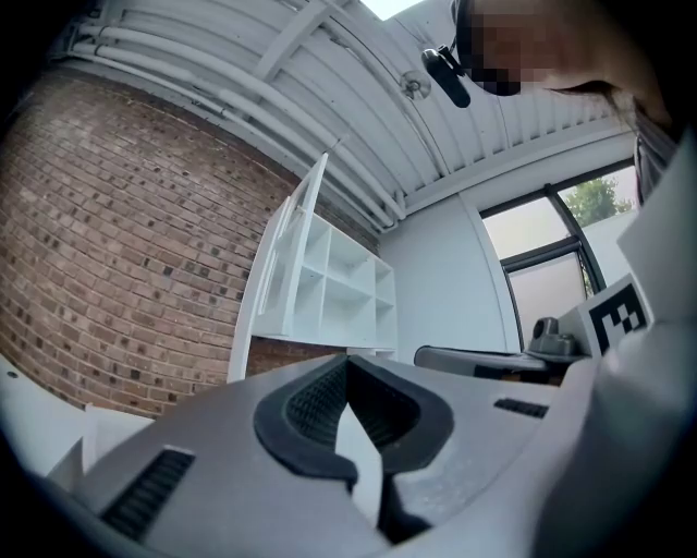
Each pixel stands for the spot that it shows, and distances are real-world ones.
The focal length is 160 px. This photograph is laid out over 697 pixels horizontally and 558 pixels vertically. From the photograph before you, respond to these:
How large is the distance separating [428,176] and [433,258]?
94.6 cm

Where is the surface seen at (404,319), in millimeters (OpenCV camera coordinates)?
(525, 397, 1475)

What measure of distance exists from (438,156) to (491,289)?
1.344m

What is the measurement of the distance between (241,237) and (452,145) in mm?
1952

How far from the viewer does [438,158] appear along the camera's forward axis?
4.336ft

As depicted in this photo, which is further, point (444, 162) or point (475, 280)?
point (444, 162)

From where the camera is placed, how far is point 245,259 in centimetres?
80.6

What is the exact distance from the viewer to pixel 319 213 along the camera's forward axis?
1.356 metres

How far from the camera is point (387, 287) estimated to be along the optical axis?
1332mm

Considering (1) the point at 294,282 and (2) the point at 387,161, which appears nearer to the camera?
(1) the point at 294,282

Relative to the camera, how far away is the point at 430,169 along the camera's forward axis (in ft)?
4.825

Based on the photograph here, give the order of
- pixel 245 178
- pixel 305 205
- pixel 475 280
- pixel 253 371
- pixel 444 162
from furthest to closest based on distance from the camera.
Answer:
pixel 444 162 > pixel 475 280 > pixel 245 178 > pixel 253 371 > pixel 305 205

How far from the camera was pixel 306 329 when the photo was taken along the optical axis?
0.740 meters

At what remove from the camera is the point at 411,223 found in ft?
5.934

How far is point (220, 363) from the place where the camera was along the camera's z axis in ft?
1.935

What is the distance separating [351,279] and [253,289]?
0.774m

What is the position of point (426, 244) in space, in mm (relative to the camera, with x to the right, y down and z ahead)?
(801, -342, 1586)
